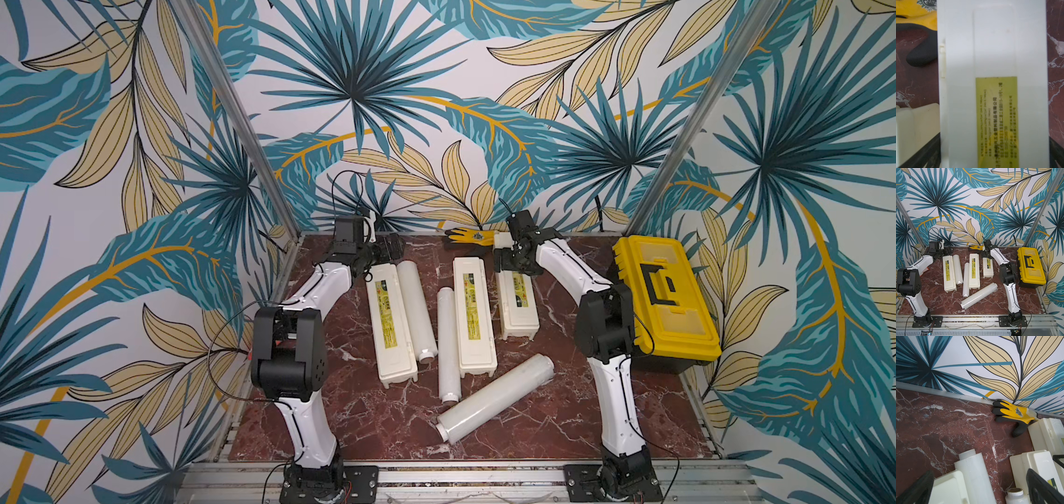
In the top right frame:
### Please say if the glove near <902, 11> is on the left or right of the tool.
Left, judging by the image.

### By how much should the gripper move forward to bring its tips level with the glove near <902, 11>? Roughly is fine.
Around 0.11 meters forward.

